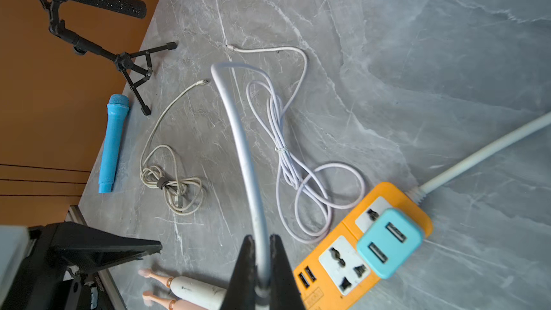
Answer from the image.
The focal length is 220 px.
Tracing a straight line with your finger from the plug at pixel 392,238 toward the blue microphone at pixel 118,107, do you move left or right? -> left
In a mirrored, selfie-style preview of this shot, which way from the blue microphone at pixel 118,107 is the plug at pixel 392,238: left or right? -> left
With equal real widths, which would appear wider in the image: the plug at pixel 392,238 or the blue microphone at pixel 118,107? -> the plug
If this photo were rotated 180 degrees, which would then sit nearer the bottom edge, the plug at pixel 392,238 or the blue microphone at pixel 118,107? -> the blue microphone
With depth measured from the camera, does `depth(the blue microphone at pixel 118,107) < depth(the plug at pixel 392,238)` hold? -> no
